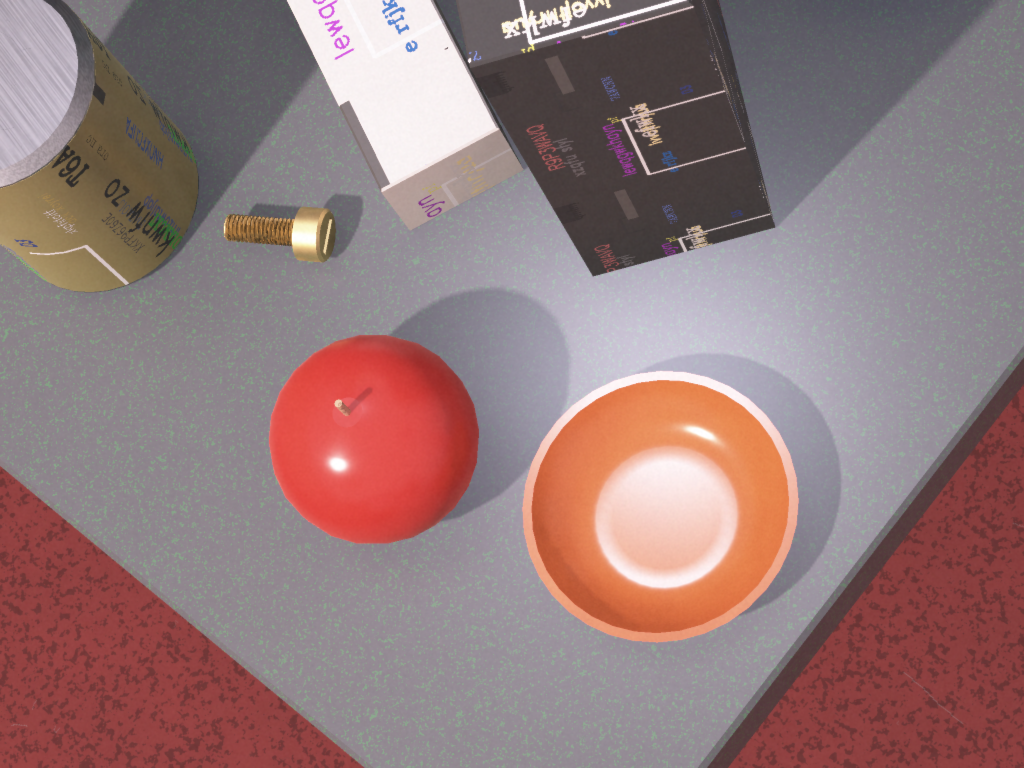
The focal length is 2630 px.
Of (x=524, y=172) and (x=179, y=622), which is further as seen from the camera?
(x=179, y=622)

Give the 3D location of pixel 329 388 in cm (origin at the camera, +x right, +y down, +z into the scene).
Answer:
(-5.9, 0.1, 84.7)

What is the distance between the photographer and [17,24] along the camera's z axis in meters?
0.858

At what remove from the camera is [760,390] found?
0.881 m

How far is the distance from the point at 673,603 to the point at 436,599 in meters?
0.082

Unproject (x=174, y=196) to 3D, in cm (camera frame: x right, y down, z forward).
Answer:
(-11.9, -6.6, 92.4)

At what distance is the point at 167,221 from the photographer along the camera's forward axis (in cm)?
92.5

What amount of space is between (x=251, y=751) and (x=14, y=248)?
2.231ft

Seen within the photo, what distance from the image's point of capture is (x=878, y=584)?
148.0 cm

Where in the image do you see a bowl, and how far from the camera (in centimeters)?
[660, 506], 87.2 centimeters

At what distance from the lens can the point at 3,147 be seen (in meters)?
0.845

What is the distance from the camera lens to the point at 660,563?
867mm

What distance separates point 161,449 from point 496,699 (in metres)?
0.153

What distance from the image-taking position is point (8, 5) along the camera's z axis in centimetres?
86.1

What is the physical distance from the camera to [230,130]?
95.4 cm

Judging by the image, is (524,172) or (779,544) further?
(524,172)

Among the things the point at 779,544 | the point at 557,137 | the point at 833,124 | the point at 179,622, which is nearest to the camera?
the point at 557,137

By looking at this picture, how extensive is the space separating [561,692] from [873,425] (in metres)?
0.136
